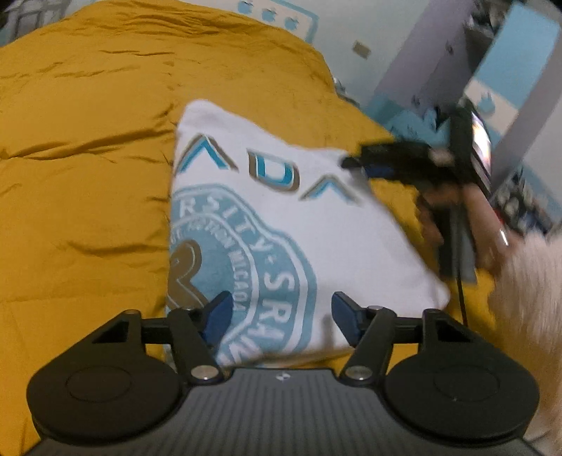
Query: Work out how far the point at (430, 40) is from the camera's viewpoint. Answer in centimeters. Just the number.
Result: 130.1
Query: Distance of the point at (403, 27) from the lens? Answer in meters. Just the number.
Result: 1.540
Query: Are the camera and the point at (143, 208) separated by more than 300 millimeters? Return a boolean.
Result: False
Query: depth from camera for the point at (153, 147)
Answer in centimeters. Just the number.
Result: 29.3
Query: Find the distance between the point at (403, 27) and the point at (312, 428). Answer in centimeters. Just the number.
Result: 254.1
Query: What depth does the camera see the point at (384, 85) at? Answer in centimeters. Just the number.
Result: 156.9
